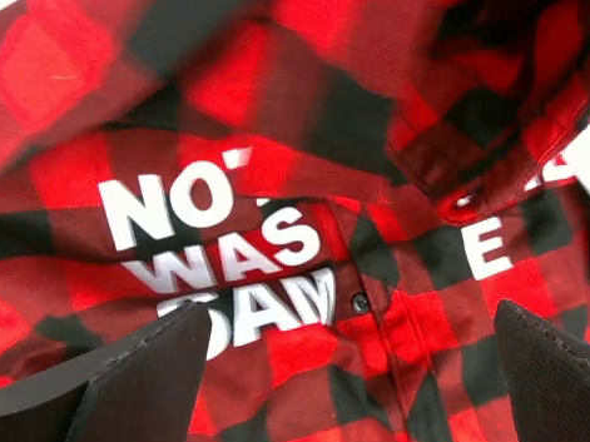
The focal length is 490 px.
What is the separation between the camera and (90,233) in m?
0.276

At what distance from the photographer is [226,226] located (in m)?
0.298

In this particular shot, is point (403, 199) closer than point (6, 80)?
No

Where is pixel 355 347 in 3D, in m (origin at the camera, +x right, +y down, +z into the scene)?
(0.033, 0.070, 0.264)

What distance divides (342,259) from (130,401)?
0.213 metres

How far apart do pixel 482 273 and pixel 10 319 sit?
0.263 metres

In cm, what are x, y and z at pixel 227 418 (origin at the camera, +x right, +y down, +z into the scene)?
(-3.2, 9.5, 23.2)

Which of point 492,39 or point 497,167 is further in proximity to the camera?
point 492,39

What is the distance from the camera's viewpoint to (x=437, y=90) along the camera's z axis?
26.1 centimetres

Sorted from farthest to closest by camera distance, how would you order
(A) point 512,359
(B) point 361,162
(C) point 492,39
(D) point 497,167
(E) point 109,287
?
1. (C) point 492,39
2. (E) point 109,287
3. (D) point 497,167
4. (B) point 361,162
5. (A) point 512,359

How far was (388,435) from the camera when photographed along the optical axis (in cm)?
26.9

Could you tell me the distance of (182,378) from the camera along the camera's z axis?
0.422ft

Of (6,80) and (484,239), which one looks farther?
(484,239)

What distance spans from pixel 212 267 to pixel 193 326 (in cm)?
14.1

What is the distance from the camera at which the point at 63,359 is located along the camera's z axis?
0.819ft

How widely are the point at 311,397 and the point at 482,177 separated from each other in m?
0.150

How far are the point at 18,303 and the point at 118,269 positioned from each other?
0.047 m

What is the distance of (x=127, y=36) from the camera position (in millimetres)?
153

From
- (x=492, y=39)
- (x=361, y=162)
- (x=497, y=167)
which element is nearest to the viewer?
(x=361, y=162)

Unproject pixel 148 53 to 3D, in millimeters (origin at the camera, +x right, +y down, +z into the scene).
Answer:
(-43, -49, 152)

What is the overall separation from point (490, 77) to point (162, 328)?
0.226 metres

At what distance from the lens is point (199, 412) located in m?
0.231

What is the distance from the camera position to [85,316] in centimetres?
23.0
